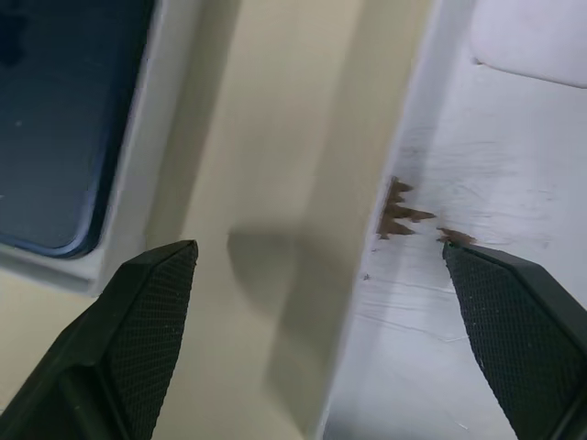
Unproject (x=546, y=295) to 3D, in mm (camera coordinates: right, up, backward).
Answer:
(48, -14, -66)

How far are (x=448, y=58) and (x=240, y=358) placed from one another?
4.34 inches

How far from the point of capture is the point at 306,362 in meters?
0.112

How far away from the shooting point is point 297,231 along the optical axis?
0.364 feet

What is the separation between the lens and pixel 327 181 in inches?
4.33

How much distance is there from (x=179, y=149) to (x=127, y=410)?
0.076 meters

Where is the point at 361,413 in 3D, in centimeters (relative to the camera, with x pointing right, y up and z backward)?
(2.3, -6.2, -11.4)

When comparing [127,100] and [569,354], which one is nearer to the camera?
[569,354]

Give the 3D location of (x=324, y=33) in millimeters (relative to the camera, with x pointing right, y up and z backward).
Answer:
(11, 57, -110)

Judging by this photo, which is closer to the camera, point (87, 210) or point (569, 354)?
point (569, 354)

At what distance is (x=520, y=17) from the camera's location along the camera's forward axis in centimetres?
10.4

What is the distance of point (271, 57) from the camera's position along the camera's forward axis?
112 millimetres

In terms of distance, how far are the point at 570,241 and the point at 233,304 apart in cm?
10.3

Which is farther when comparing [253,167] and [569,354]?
[253,167]

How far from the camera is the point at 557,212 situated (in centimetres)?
10.6

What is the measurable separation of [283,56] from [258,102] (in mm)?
16

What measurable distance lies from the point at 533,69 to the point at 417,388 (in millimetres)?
102

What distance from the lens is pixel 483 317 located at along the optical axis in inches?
3.24

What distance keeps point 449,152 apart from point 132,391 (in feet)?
0.334

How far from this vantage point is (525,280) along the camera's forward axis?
0.230 feet

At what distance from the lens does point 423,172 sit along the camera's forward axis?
0.356ft
